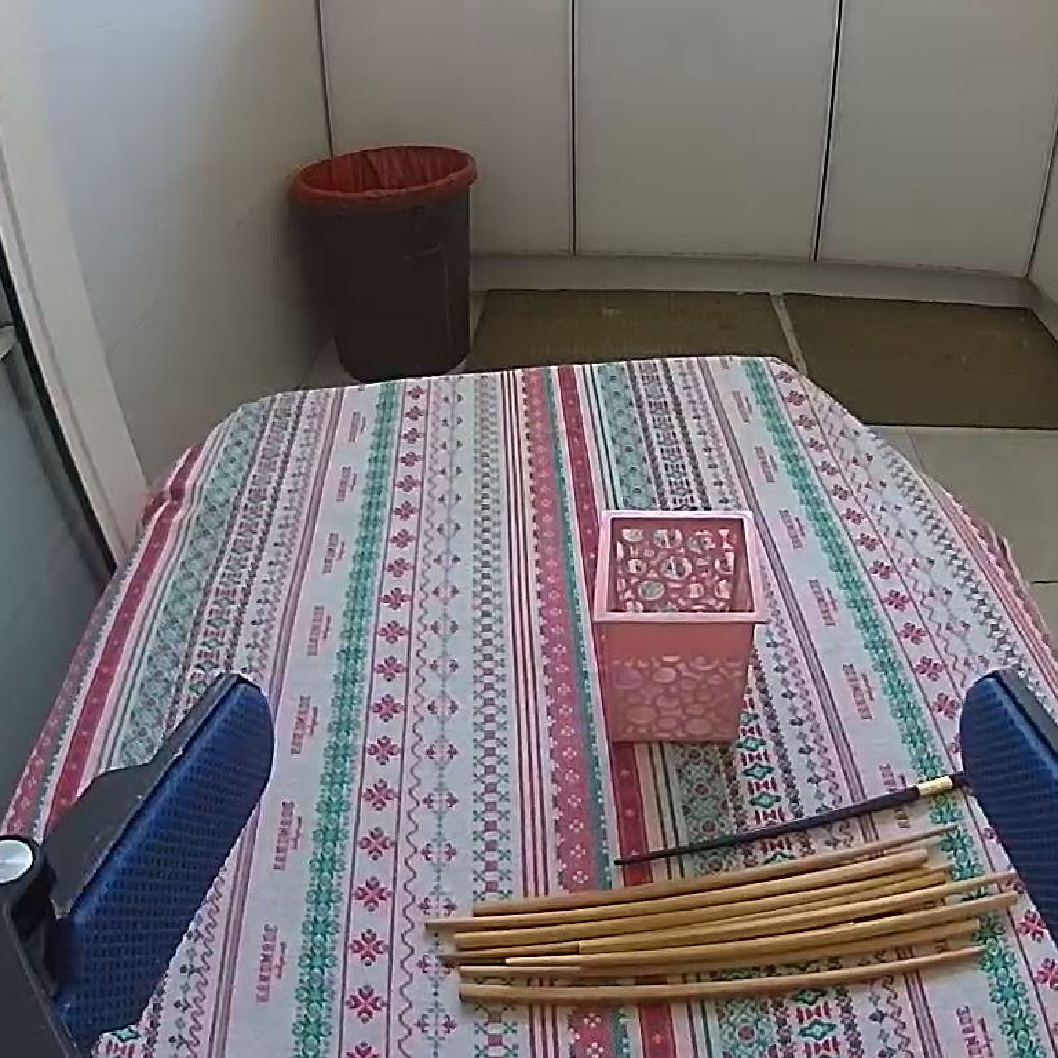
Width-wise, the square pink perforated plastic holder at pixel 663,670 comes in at 2.9 in.
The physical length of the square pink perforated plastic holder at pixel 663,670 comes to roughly 4.7 in.
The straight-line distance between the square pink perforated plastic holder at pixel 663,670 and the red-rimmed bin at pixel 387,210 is 33.0 in.
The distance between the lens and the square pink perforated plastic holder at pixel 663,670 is 15.5 in.
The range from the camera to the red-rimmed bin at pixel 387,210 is 41.2 in.
